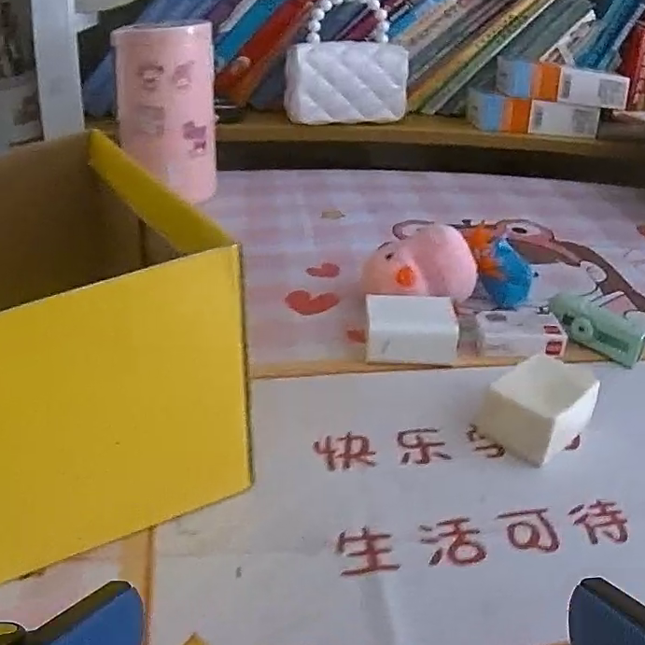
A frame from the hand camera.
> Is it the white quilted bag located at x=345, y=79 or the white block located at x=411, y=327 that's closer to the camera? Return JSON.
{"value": "white block"}
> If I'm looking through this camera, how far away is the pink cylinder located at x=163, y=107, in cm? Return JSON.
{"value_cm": 51.5}
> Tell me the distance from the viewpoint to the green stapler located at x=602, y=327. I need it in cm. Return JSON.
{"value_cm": 40.8}
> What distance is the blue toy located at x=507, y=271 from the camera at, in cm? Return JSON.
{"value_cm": 43.8}
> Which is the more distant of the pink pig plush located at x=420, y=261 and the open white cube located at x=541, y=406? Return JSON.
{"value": "pink pig plush"}
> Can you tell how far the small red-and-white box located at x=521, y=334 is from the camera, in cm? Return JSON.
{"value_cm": 40.3}
